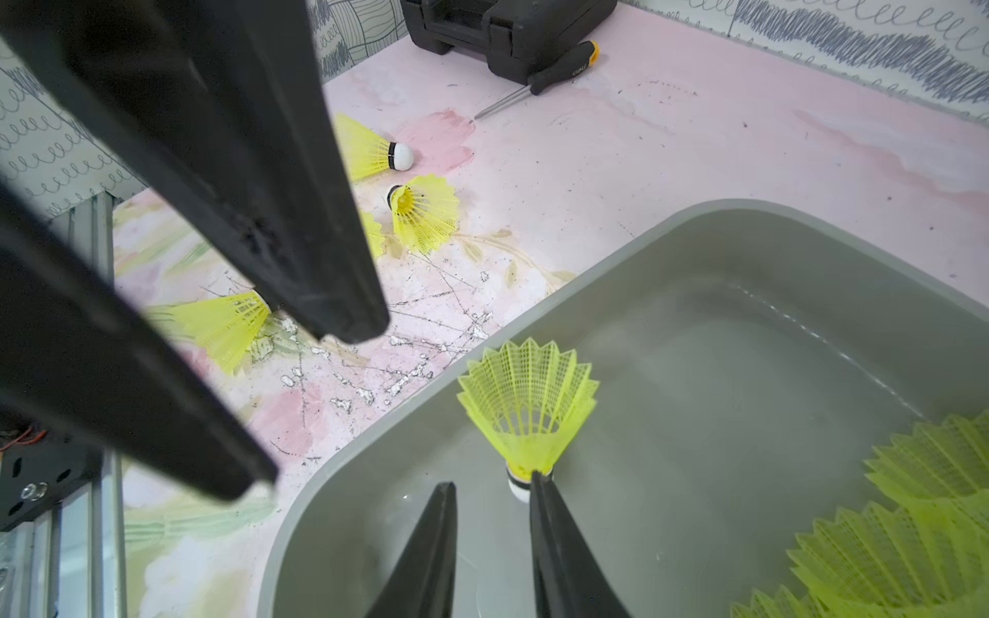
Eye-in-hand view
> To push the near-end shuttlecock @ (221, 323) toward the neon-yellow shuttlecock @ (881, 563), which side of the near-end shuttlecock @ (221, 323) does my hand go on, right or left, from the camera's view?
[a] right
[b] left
b
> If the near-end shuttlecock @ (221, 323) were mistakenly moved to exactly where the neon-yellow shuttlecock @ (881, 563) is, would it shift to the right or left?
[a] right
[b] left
a
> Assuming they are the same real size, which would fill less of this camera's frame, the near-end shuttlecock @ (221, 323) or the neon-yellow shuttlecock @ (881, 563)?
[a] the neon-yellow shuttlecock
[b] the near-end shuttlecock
b
